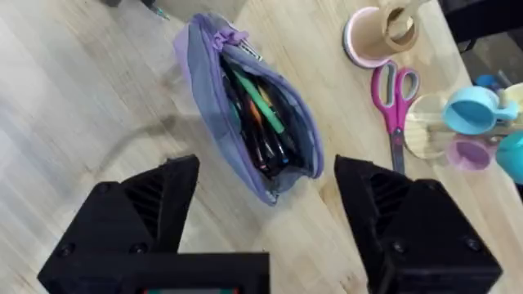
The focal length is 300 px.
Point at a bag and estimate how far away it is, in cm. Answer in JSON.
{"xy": [214, 107], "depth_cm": 27.9}
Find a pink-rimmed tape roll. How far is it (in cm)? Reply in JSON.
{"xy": [377, 35], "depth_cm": 35.4}
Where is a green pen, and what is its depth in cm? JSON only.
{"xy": [260, 100], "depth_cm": 33.6}
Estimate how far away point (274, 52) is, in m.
0.384
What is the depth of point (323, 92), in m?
0.409
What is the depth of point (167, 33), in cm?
34.5
